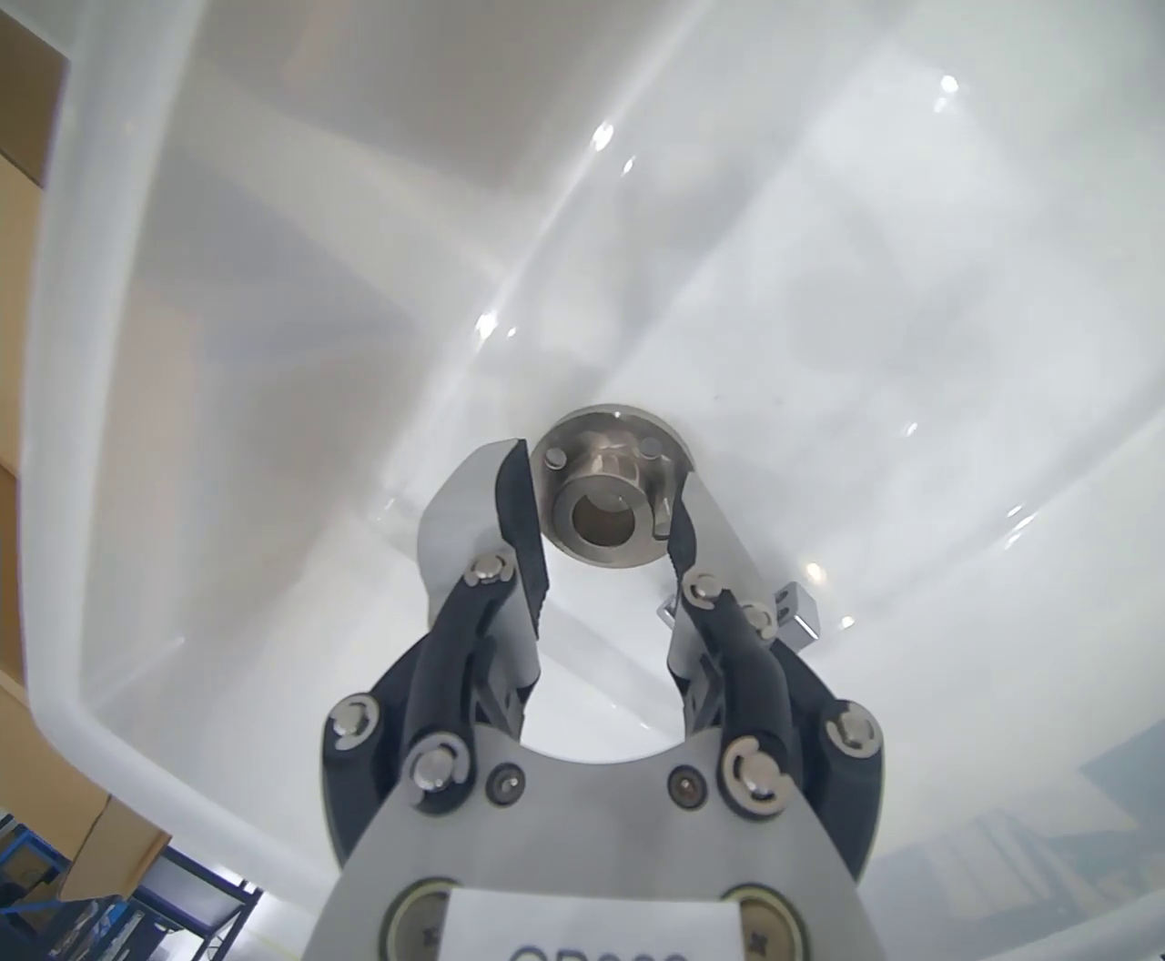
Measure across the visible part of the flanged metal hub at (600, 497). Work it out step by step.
Real size ≈ 4.9 cm
Endpoints: (581, 560), (629, 408)
Apparent size = √((629 − 581)² + (560 − 408)²) = 159 px
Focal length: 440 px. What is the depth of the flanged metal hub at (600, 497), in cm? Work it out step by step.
Distance from the camera = focal length × real size ÷ apparent size = 440 × 4.9 ÷ 159 = 13.6 cm
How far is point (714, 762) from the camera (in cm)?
6.2
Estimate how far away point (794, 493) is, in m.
0.134
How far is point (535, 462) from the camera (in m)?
0.134
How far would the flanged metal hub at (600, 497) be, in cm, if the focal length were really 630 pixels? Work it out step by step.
Distance from the camera = focal length × real size ÷ apparent size = 630 × 4.9 ÷ 159 = 19.4 cm
